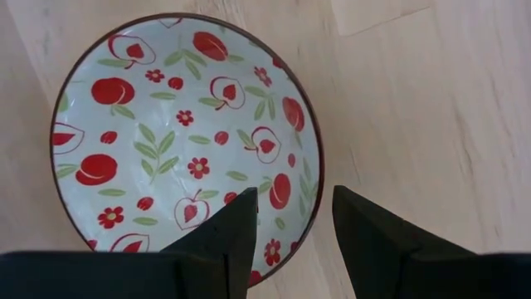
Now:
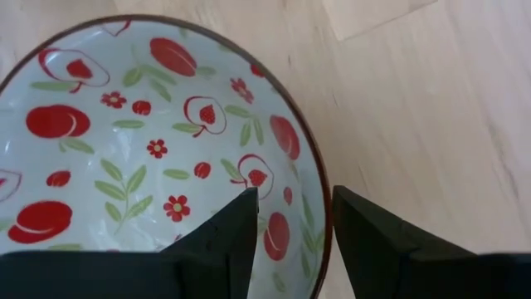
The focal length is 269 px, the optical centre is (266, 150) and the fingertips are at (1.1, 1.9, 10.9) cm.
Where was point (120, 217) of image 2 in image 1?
[152, 172]
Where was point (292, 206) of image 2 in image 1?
[294, 168]
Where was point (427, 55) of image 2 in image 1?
[413, 54]
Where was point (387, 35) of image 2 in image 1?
[381, 34]
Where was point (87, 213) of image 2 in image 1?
[128, 167]
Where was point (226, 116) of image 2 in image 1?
[245, 95]
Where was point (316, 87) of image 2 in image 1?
[319, 74]
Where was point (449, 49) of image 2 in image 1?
[431, 51]
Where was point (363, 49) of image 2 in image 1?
[361, 45]
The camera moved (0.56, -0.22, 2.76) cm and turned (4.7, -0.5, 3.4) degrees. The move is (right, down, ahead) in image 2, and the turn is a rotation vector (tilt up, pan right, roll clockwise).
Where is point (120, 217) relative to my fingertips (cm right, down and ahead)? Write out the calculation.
Same point in image 1: (152, 172)
Lens distortion: small
With the camera's turn undone = (152, 172) rotated by (-4.7, 0.5, -3.4) degrees = (156, 201)
Parallax in x = 156 - 120 = 36 px
Pixels from centre = 156 - 266 = -110 px
Depth = (focal length * move right - pixels from centre * move ahead) / parallax = (269 * 0.56 - (-110) * 2.76) / 36 = (150.64 - (-303.6)) / 36 = 454.24 / 36 = 12.6 cm
Right of the camera = (x - centre x) * depth / focal length = (120 - 266) * 12.6 / 269 = -6.8 cm
Down from the camera = (y - centre y) * depth / focal length = (217 - 150) * 12.6 / 269 = 3.1 cm
From the fingertips = (right, down, depth) - fingertips = (-6.8, 3.1, 12.6) - (1.1, 1.9, 10.9) = (-7.9, 1.2, 1.7) cm
Between the fingers? no
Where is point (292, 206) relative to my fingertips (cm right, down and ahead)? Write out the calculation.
Same point in image 1: (294, 168)
Lens distortion: small
With the camera's turn undone = (294, 168) rotated by (-4.7, 0.5, -3.4) degrees = (298, 189)
Parallax in y = 189 - 206 = -17 px
Pixels from centre = 189 - 150 = 39 px
Depth = (focal length * move down - pixels from centre * move ahead) / parallax = (269 * (-0.22) - 39 * 2.76) / (-17) = (-59.18 - 107.64) / (-17) = -166.82 / (-17) = 9.8 cm
Right of the camera = (x - centre x) * depth / focal length = (292 - 266) * 9.8 / 269 = 0.9 cm
Down from the camera = (y - centre y) * depth / focal length = (206 - 150) * 9.8 / 269 = 2.0 cm
From the fingertips = (right, down, depth) - fingertips = (0.9, 2.0, 9.8) - (1.1, 1.9, 10.9) = (-0.2, 0.1, -1.1) cm
Between the fingers? yes
